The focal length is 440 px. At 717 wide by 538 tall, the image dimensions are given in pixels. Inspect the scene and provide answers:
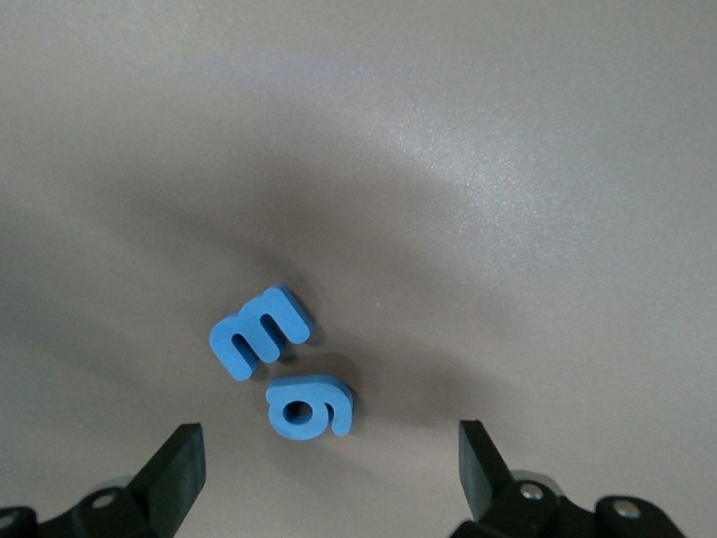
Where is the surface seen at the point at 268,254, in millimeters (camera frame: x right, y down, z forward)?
(-35, -6, 166)

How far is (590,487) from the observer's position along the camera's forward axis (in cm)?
17.5

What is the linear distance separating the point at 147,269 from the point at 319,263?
69mm

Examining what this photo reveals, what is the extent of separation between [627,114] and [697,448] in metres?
0.132

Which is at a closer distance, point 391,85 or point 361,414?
point 391,85

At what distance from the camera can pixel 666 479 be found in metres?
0.172

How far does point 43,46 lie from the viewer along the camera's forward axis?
6.10 inches

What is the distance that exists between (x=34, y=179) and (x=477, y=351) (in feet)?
0.601

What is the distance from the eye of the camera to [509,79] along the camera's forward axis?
0.148 meters

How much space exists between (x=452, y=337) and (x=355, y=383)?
42 mm

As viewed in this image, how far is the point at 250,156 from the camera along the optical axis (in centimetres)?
15.9

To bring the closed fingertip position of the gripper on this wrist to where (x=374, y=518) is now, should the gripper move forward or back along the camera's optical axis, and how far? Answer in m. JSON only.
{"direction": "forward", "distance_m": 0.021}

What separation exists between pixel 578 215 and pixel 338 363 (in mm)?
106

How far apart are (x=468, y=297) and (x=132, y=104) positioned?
0.470 feet

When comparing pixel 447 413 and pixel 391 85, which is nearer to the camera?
pixel 391 85

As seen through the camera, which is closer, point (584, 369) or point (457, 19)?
point (457, 19)

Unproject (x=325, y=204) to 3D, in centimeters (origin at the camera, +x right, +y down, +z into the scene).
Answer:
(-1.3, -2.5, 16.1)

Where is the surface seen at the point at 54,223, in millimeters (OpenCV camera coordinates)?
(-120, -18, 168)

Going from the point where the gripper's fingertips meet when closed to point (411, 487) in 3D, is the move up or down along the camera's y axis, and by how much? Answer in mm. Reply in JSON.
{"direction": "down", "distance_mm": 31}

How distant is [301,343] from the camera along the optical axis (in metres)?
0.172

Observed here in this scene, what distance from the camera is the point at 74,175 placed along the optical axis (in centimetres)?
16.4

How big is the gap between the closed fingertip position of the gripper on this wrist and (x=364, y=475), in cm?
3.4

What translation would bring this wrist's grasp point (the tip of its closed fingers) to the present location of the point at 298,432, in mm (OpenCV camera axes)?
(-14, 4, 6)

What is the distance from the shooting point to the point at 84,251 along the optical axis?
0.557 ft

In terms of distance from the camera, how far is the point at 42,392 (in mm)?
183
